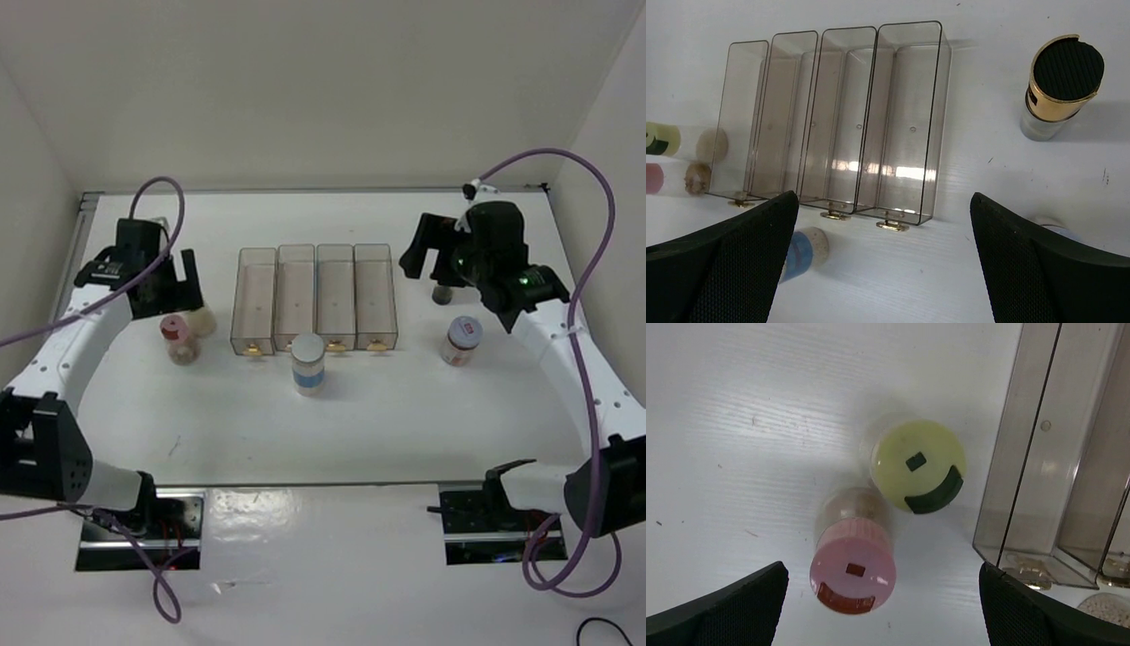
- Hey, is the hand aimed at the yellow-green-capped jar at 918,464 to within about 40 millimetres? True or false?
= true
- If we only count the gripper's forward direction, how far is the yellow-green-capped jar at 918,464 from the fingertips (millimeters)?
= 47
